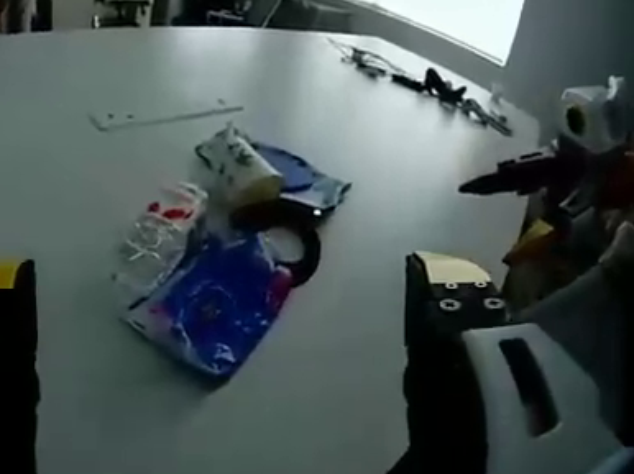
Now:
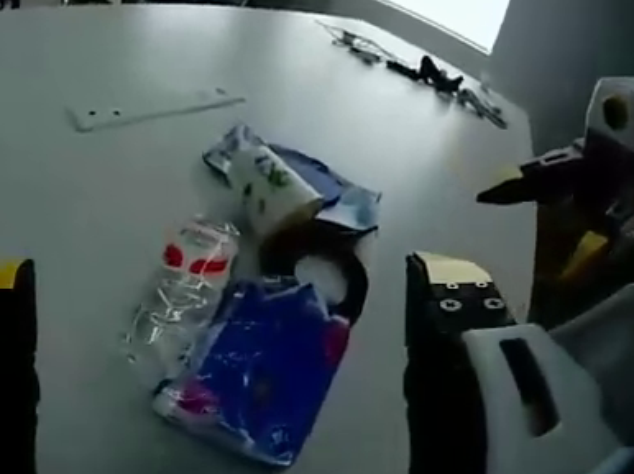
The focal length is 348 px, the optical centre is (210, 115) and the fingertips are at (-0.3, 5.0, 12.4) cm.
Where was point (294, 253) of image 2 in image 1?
[261, 223]
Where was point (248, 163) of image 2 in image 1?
[223, 149]
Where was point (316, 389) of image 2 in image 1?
[259, 322]
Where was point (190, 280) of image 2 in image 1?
[165, 226]
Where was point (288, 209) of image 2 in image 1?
[247, 182]
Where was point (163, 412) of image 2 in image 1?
[133, 322]
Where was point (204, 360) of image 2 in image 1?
[170, 289]
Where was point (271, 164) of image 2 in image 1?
[241, 150]
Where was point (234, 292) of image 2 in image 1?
[202, 245]
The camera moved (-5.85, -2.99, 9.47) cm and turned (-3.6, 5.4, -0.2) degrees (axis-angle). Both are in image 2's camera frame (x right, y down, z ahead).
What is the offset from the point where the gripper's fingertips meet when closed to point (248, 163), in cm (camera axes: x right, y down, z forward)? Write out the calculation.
Match in image 1: (223, 149)
Lens distortion: small
Corrected for the turn = (223, 149) rotated by (3.6, -5.4, 0.2) degrees = (190, 127)
Parallax in x = 190 - 248 = -58 px
Pixels from centre = 190 - 210 = -20 px
Depth = (focal length * move right - pixels from centre * move ahead) / parallax = (348 * (-5.85) - (-20) * 9.47) / (-58) = (-2035.8 - (-189.4)) / (-58) = -1846.4 / (-58) = 31.8 cm
Right of the camera = (x - centre x) * depth / focal length = (248 - 210) * 31.8 / 348 = 3.5 cm
Down from the camera = (y - centre y) * depth / focal length = (163 - 115) * 31.8 / 348 = 4.4 cm
Offset = (right, down, depth) - fingertips = (3.5, 4.4, 31.8) - (-0.3, 5.0, 12.4) = (3.8, -0.6, 19.4) cm
Is that point where the fingertips would close? no
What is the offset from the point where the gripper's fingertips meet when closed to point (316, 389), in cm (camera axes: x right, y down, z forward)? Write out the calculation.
Match in image 1: (259, 322)
Lens distortion: too large to triangulate
Depth by eye: about 18.2 cm
Right of the camera: about 7.6 cm
Down from the camera: about 19.6 cm
Offset = (right, down, depth) - fingertips = (7.6, 19.6, 18.2) - (-0.3, 5.0, 12.4) = (7.9, 14.6, 5.8) cm
Is that point where the fingertips would close? no
